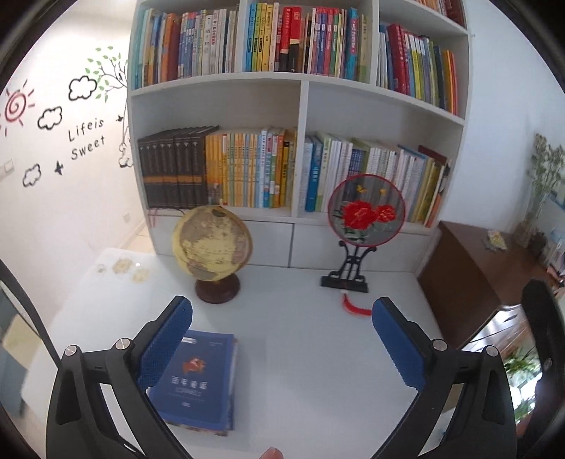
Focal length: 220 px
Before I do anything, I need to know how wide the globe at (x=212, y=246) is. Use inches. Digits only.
6.9
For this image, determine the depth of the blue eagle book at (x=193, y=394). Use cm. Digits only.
30.0
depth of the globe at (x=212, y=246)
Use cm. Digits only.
44.3
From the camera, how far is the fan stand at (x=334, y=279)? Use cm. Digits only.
64.2
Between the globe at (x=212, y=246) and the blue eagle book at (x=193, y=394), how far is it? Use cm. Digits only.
31.0
